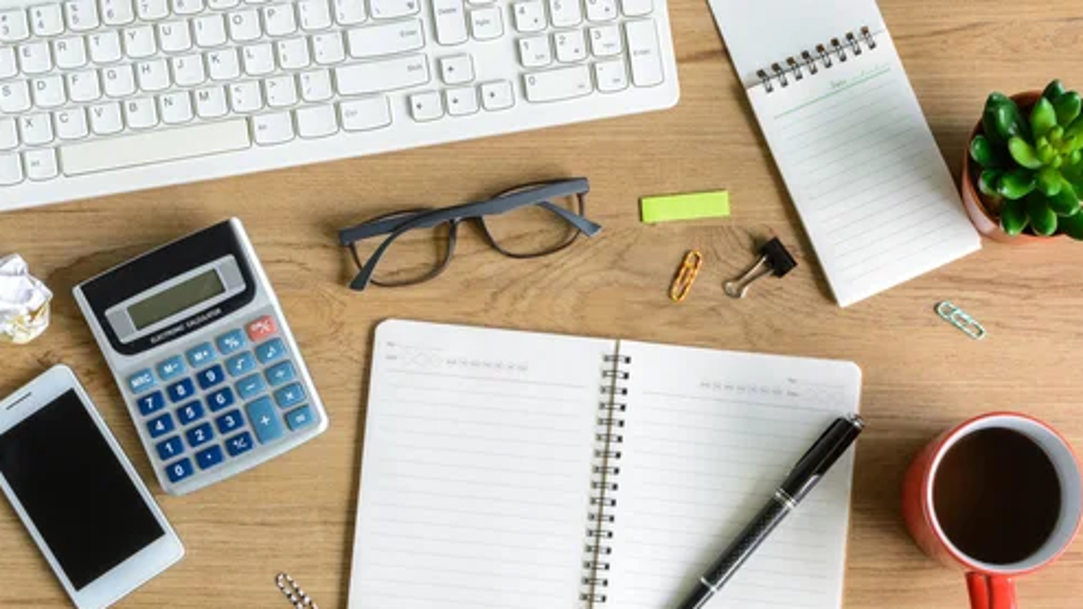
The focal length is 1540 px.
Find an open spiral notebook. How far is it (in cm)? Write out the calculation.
Location: (595, 509)
Opposite edges: (362, 483), (845, 539)
Span in pixels = sqrt((845 - 362)^2 + (539 - 483)^2) = 486 px
Physical span: about 25.9 cm
Distance from the camera = focal length * physical span / span in pixels = 1540 * 25.9 / 486 = 82.1 cm
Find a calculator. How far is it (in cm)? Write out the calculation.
Location: (202, 358)
Opposite edges: (152, 250), (255, 465)
Span in pixels = sqrt((255 - 152)^2 + (465 - 250)^2) = 238 px
Physical span: about 12.5 cm
Distance from the camera = focal length * physical span / span in pixels = 1540 * 12.5 / 238 = 80.9 cm
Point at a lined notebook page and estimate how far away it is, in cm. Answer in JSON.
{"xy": [707, 504], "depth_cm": 81.9}
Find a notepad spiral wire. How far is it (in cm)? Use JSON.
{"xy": [601, 509], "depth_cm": 82.0}
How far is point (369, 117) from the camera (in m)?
0.806
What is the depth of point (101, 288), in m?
0.801
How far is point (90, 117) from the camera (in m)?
0.804
